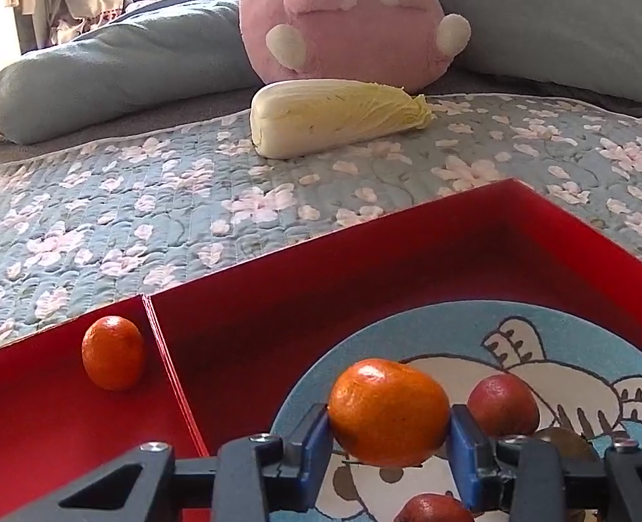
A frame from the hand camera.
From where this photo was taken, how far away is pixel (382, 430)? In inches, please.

It's about 5.1 inches away.

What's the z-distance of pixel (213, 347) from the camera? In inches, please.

Roughly 10.1 inches.

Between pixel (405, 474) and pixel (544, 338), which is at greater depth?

I'd go with pixel (544, 338).

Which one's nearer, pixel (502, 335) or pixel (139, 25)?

That's pixel (502, 335).

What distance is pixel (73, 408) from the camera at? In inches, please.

10.0 inches, roughly.

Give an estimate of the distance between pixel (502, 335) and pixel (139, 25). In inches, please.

I'd say 29.0 inches.

